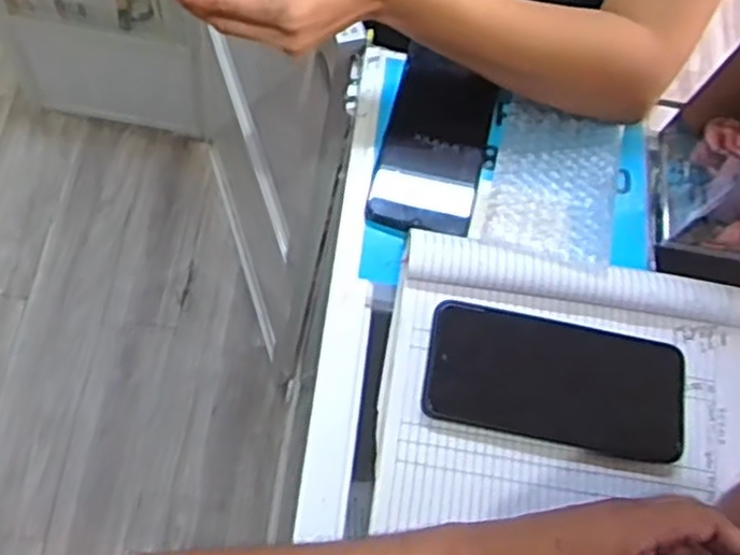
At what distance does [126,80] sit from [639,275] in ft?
4.314

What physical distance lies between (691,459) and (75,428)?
116.5cm

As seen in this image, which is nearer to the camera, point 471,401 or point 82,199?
point 471,401

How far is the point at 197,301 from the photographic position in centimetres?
157.0

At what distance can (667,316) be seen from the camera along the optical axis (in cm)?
52.3

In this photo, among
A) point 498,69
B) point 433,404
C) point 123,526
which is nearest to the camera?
point 433,404

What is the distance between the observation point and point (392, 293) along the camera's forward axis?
0.523 meters

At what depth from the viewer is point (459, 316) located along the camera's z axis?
0.498 m

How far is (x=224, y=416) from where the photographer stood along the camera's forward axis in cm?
152.1

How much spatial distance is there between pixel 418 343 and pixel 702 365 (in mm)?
193

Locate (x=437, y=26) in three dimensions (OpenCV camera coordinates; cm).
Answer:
(4.5, -16.8, 51.7)

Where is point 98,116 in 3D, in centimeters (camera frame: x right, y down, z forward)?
(-58.6, -34.7, 165.9)

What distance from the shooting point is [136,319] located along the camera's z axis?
155.2cm

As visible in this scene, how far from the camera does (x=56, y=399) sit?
140.5cm

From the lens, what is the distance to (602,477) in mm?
486

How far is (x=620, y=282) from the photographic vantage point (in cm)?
51.8

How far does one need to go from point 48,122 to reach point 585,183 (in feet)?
4.730

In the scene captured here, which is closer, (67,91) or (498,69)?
(498,69)

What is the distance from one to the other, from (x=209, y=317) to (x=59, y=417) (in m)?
0.338

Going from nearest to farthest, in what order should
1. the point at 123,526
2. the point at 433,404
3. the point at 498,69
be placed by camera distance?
the point at 433,404 → the point at 498,69 → the point at 123,526

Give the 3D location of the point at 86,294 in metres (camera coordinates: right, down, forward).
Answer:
(-0.573, 0.034, 1.554)

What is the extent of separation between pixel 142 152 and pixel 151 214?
15.5 cm

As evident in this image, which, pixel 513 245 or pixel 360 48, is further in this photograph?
pixel 360 48
